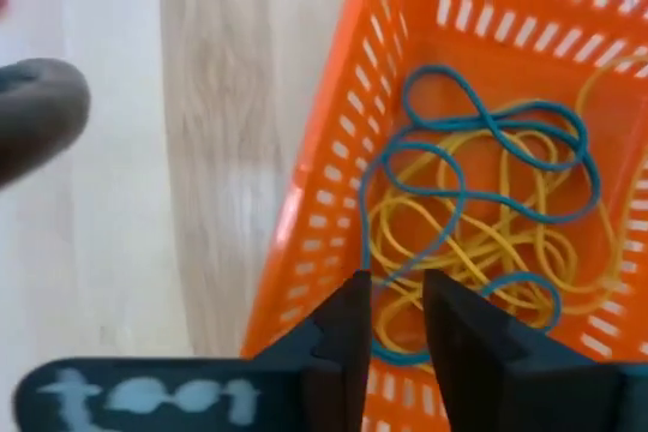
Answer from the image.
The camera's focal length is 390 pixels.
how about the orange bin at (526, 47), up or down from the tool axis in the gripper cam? up
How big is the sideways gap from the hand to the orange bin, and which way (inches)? right: 1.8 in
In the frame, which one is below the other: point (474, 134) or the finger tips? the finger tips
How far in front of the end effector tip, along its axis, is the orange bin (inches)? roughly 2.1 in
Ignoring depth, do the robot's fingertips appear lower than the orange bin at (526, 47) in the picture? yes
